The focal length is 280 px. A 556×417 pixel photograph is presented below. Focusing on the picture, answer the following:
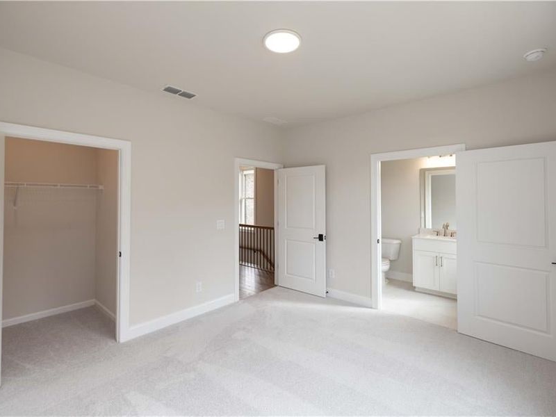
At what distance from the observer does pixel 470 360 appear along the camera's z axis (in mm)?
2594

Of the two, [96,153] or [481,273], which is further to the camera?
[96,153]

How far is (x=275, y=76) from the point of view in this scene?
9.12ft

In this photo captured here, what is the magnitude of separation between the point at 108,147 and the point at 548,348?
4633 millimetres

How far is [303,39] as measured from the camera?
7.08ft

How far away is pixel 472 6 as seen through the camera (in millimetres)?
1835

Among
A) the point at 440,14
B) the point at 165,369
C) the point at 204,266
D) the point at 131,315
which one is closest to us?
the point at 440,14

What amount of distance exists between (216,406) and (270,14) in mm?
2708

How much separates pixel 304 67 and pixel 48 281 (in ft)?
13.1

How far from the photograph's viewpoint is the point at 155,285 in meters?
3.19

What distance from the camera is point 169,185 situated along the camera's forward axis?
3323mm

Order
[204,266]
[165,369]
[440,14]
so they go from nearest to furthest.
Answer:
[440,14] < [165,369] < [204,266]

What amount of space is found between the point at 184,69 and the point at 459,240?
133 inches

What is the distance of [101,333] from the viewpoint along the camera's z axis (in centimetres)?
307

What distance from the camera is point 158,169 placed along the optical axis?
10.5 feet

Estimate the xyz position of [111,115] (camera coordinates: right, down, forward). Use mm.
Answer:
(-1704, -948, 2846)

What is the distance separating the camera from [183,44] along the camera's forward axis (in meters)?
2.21

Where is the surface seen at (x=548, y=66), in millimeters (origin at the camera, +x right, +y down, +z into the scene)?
(2499, -1314, 2655)

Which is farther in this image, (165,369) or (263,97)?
(263,97)

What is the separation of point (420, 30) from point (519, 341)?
2.99 meters

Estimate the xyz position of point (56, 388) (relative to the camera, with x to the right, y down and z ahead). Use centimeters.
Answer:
(-171, 139, 213)

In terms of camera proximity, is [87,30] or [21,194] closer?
[87,30]

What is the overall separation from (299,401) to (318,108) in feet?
10.6
